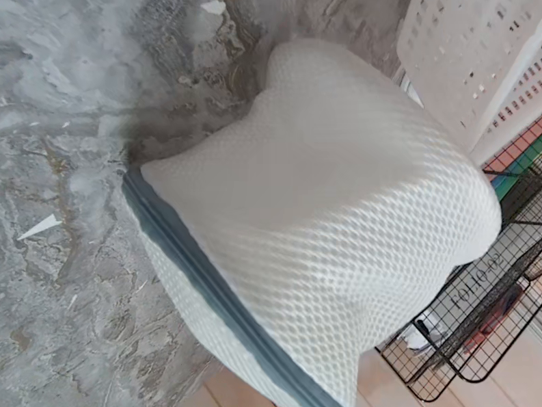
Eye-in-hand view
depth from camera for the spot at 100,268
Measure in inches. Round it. Approx. 12in.
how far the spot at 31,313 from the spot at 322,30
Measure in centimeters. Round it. Approx. 23cm.
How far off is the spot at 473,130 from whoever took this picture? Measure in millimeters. Approx. 257mm.
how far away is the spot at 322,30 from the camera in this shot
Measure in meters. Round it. Approx. 0.27m.
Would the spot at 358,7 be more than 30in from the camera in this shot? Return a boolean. False
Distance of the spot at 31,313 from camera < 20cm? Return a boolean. False
